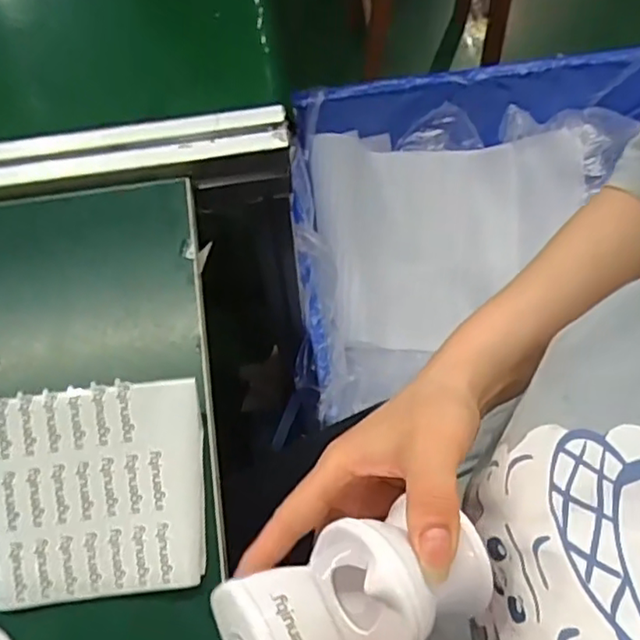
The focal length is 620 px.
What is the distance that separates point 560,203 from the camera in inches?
38.72

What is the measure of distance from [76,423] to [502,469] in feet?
0.81

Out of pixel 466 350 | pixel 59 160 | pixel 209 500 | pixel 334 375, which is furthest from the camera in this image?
pixel 334 375

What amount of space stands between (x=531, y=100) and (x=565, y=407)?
87.6cm

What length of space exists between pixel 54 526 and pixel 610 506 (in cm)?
30.0

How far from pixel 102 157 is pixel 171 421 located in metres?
0.23

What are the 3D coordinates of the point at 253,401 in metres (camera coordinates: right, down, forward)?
(-0.124, 0.152, 1.133)

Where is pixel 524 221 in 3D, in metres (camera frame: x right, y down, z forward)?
(0.316, -0.150, 1.000)

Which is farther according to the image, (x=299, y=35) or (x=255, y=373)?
(x=299, y=35)

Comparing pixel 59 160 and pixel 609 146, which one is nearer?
pixel 59 160

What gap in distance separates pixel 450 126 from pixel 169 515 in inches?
33.65

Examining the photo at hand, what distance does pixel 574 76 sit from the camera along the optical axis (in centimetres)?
98.6

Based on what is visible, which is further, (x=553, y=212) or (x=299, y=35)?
(x=299, y=35)

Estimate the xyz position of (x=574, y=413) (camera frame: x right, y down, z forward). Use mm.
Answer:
(102, 38, 252)

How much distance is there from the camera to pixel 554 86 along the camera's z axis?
99.7cm

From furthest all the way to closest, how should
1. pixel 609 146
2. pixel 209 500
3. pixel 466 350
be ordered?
pixel 609 146, pixel 209 500, pixel 466 350

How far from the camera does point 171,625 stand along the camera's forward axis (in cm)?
34.3

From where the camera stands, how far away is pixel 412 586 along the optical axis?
0.24 meters

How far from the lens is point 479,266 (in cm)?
102.9

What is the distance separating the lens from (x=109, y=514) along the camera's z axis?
1.169 feet

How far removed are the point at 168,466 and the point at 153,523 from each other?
0.114 feet

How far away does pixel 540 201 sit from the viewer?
38.83 inches

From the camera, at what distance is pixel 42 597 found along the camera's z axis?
0.34 metres
